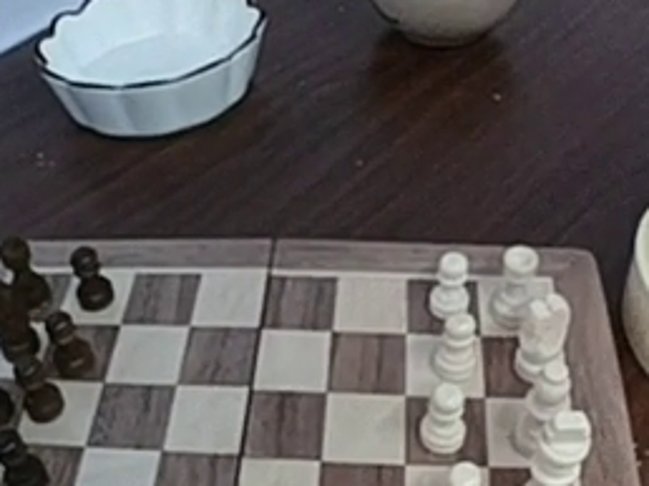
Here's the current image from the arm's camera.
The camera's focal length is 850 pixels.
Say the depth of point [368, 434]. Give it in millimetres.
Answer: Approximately 300 mm.
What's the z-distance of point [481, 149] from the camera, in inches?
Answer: Approximately 18.3 in.
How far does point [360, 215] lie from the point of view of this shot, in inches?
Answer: Approximately 16.8 in.
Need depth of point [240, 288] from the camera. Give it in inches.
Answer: Approximately 14.0 in.
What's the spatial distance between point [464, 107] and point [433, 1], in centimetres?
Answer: Approximately 6.9 cm.
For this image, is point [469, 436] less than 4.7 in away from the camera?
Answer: No.
